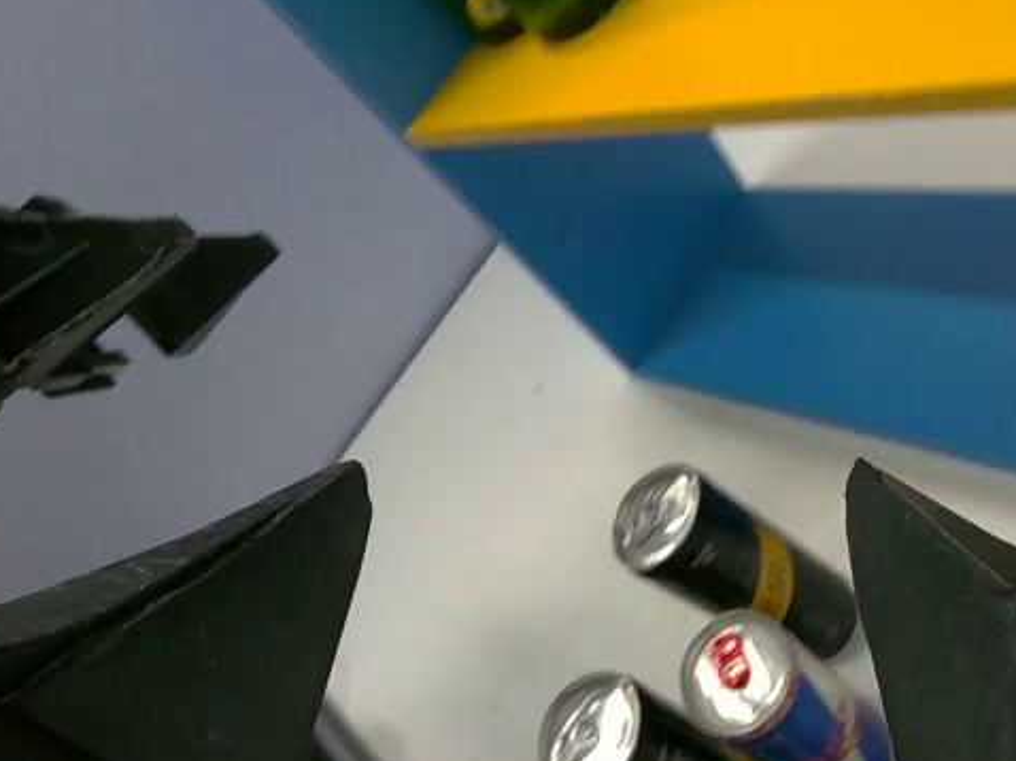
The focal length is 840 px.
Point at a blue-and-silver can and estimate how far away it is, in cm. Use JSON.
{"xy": [755, 689], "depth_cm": 33.5}
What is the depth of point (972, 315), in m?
0.53
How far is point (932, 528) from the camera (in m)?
0.11
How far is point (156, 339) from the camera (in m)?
0.41
